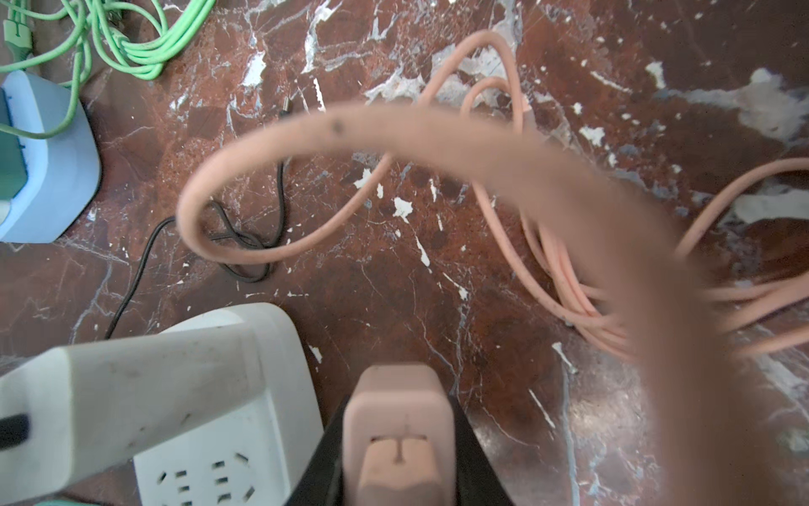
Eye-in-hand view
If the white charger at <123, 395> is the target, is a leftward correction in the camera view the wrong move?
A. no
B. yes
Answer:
A
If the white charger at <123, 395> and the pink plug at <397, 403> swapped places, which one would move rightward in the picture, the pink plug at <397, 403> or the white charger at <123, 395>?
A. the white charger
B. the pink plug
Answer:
A
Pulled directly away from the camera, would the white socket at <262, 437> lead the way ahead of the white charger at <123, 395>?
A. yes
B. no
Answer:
A
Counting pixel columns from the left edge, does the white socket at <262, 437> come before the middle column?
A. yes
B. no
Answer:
A
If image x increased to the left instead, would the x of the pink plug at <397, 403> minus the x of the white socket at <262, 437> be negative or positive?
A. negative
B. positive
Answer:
A
